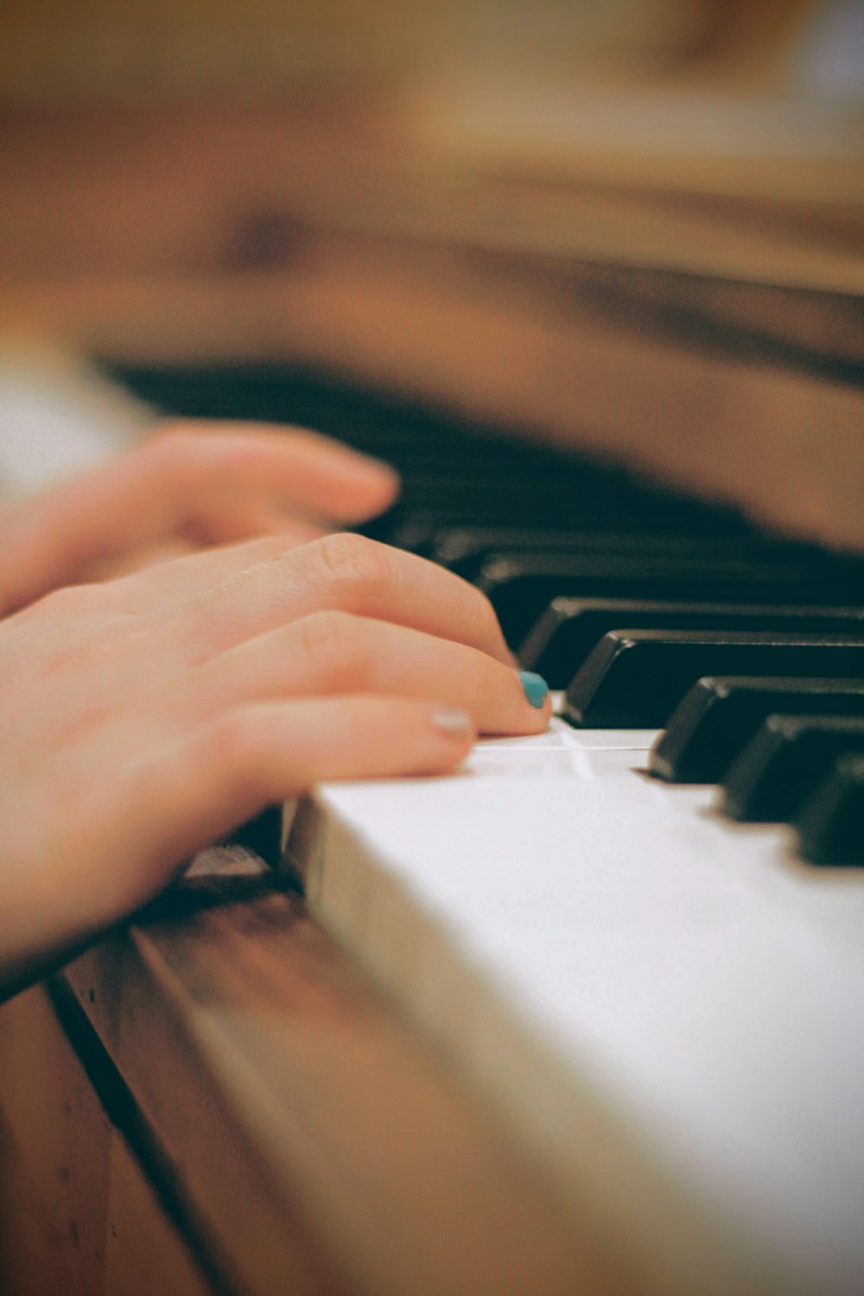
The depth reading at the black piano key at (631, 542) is 37.7 centimetres.
